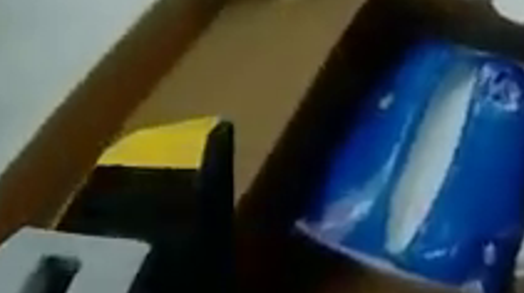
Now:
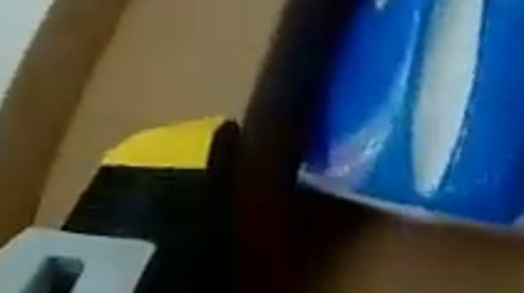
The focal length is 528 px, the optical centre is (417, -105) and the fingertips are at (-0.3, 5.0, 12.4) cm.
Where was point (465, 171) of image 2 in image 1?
[430, 240]
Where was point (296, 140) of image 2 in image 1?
[297, 200]
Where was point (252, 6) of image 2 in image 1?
[279, 90]
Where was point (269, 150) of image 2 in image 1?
[271, 202]
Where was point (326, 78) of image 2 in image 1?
[329, 156]
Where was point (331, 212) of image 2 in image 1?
[315, 266]
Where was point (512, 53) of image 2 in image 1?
[485, 155]
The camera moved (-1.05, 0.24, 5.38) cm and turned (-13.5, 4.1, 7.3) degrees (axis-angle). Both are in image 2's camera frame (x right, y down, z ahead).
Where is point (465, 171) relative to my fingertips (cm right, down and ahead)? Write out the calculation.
Same point in image 1: (430, 240)
Lens distortion: too large to triangulate
Estimated depth ≈ 16.4 cm
Right of the camera ≈ 1.7 cm
Down from the camera ≈ 9.6 cm
From the fingertips = (right, down, depth) - fingertips = (1.7, 9.6, 16.4) - (-0.3, 5.0, 12.4) = (2.0, 4.6, 4.0) cm
Between the fingers? no
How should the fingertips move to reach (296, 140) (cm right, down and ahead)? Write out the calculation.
Same point in image 1: (297, 200)
Lens distortion: too large to triangulate
Estimated depth ≈ 17.9 cm
Right of the camera ≈ -4.5 cm
Down from the camera ≈ 9.2 cm
From the fingertips = (right, down, depth) - fingertips = (-4.5, 9.2, 17.9) - (-0.3, 5.0, 12.4) = (-4.2, 4.2, 5.5) cm
Between the fingers? no
